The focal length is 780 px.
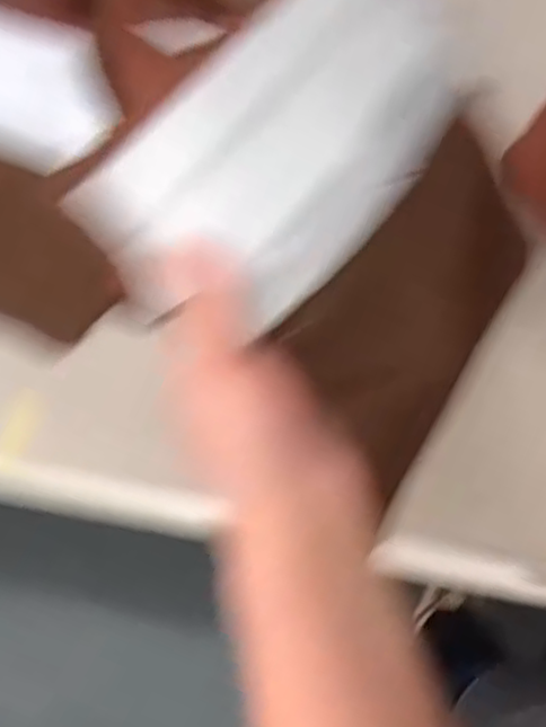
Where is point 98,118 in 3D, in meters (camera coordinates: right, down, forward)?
(-0.106, -0.153, 0.524)

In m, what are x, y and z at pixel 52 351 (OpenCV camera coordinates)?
(-0.150, -0.006, 0.577)

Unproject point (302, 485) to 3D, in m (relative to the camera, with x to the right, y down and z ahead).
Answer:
(0.013, 0.048, 0.302)

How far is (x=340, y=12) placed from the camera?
35.0 centimetres

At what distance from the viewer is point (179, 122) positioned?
318 mm

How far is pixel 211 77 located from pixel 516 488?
319 mm

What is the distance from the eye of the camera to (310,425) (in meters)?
0.310

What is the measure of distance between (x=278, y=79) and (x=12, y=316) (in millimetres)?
330

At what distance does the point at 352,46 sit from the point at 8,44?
26.1 cm

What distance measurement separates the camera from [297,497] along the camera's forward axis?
0.986ft

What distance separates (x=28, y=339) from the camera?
1.911 ft

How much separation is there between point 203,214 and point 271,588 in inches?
5.89

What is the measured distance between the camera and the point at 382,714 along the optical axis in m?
0.271

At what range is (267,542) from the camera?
29.4cm

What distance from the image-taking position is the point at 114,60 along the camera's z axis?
1.694 feet

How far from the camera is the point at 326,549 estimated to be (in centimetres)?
29.7

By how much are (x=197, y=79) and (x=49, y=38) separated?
0.235 metres
